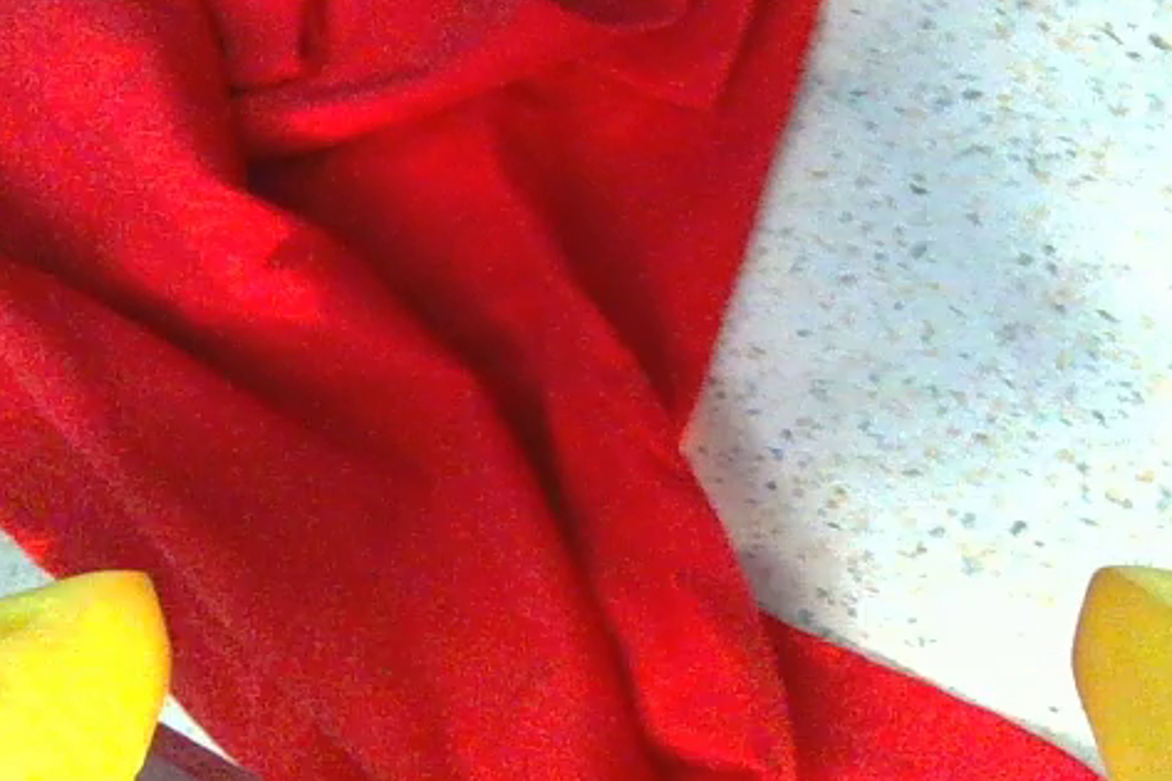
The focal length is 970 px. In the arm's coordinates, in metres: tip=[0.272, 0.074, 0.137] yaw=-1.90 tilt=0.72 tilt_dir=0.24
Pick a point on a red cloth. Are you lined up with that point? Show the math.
Red cloth: pixel (278, 231)
Where the gripper would land if lowered straight down: (867, 490)
Error right in the image ≈ -0.135 m
Error up in the image ≈ 0.061 m
Image right, in the arm's axes = (cos(yaw), sin(yaw)) = (cos(-1.90), sin(-1.90)) = (-0.323, -0.946)
Image up, in the arm's axes = (-sin(yaw), cos(yaw)) = (0.946, -0.323)
Move = error right × image right + error up × image up = -0.135 × (-0.323, -0.946) + 0.061 × (0.946, -0.323) = (0.101, 0.108) m
Goal = tip + move = (0.272, 0.074) + (0.101, 0.108) = (0.373, 0.182) m
Distance to move = √(0.101² + 0.108²) = 0.148 m
Lined up (within 0.02 m)? 0.148 ≥ 0.02, so no
